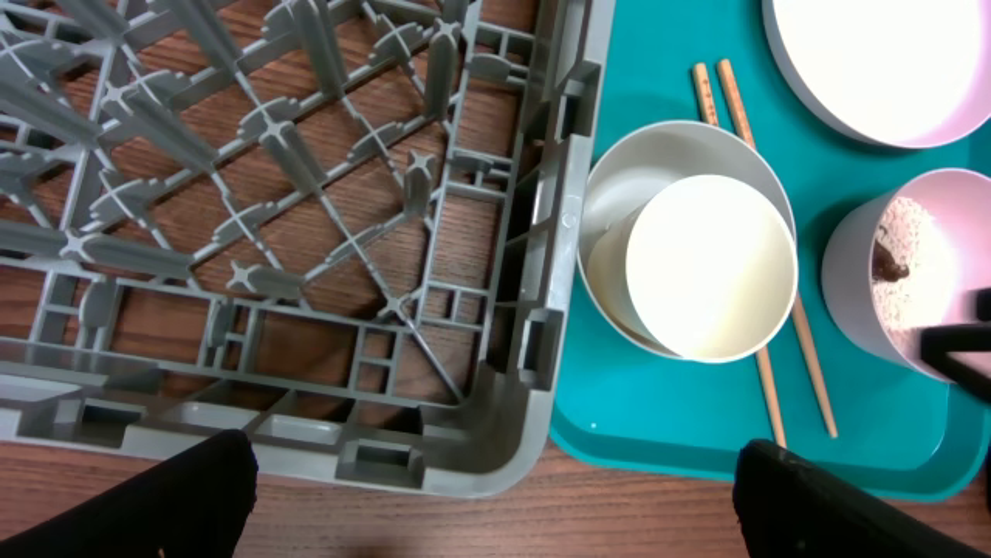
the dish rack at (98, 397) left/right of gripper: left
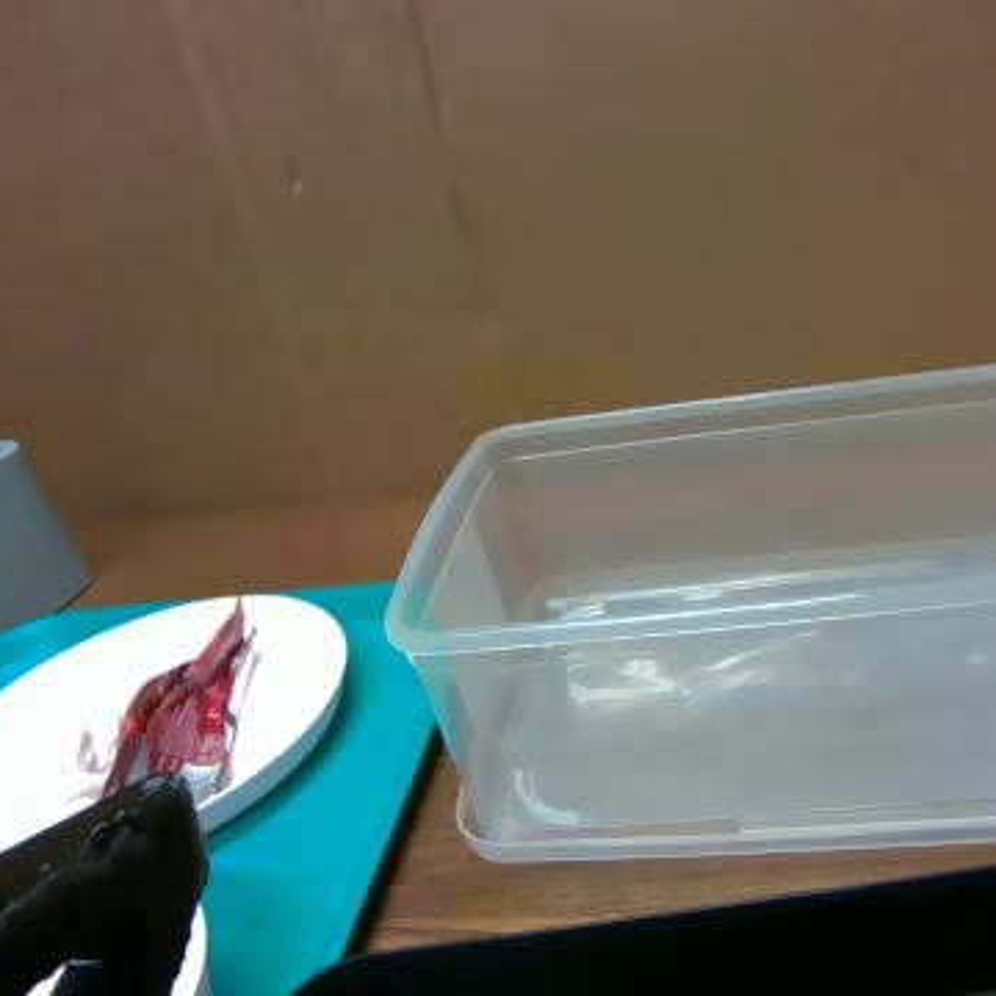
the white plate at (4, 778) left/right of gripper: left
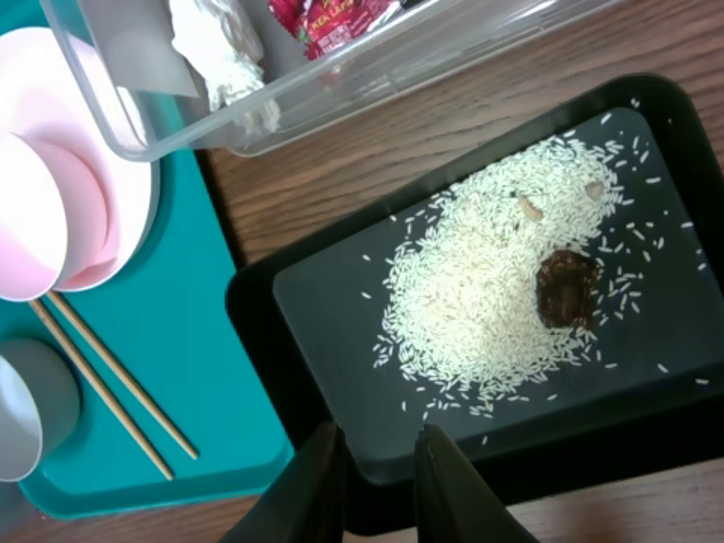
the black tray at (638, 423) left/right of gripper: right
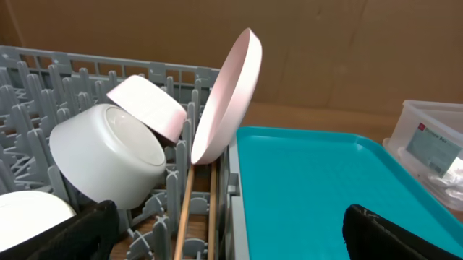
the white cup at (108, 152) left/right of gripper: left
